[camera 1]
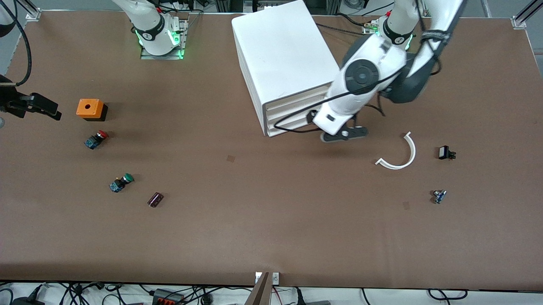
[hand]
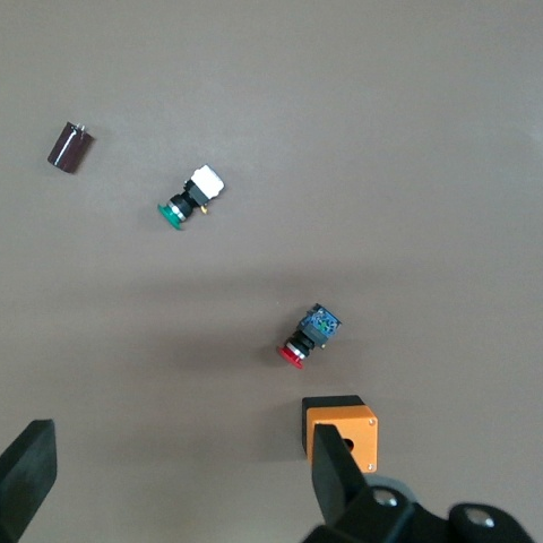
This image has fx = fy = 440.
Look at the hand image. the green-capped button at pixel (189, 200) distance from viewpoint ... 50.7 centimeters.
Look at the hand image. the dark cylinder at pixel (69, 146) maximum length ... 5.4 centimeters.
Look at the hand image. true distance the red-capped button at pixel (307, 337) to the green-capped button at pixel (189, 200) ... 21.9 centimeters.
